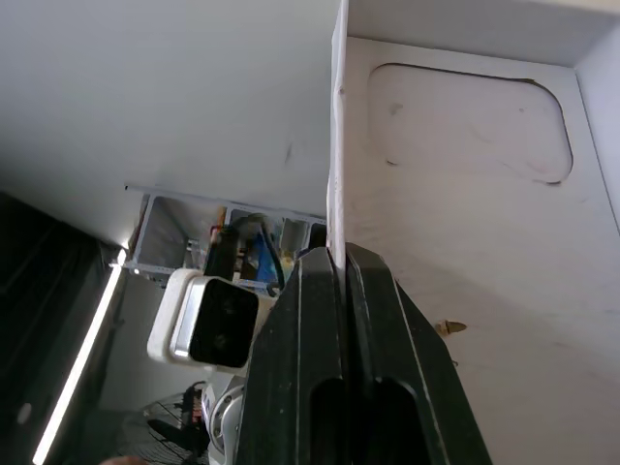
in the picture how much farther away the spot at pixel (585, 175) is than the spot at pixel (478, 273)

27 millimeters.

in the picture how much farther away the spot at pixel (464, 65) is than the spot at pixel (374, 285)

92 millimeters.

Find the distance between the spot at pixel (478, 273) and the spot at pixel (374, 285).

69 millimeters.

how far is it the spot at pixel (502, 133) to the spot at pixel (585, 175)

37 millimeters.

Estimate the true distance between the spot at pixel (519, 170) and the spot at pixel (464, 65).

53 millimeters.

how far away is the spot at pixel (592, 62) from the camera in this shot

164 millimeters.

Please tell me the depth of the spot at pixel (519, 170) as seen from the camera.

147 millimeters.

